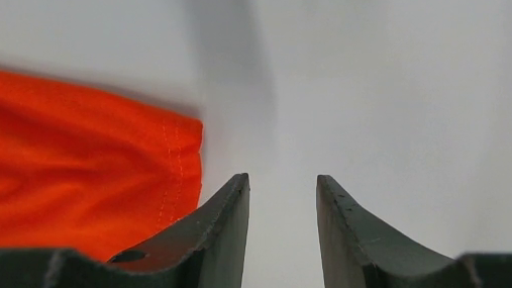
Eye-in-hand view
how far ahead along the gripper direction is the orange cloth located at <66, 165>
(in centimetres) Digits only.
2.5
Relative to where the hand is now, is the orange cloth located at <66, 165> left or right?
left
